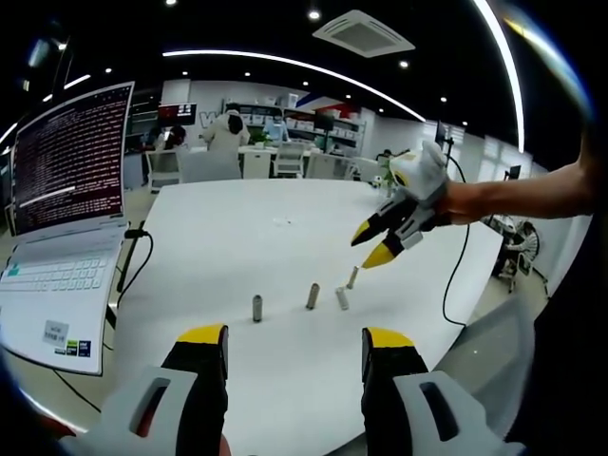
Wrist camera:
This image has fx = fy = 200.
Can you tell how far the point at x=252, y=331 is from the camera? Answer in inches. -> 11.6 inches
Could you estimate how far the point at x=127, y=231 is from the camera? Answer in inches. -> 9.1 inches
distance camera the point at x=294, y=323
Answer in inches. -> 12.7 inches
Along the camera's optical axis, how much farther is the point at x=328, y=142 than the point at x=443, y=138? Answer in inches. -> 95.0 inches
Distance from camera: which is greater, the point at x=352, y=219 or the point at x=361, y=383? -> The point at x=352, y=219
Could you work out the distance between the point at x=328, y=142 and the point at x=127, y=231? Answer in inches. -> 176.9 inches
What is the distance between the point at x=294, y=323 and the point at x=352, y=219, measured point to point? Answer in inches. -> 21.6 inches
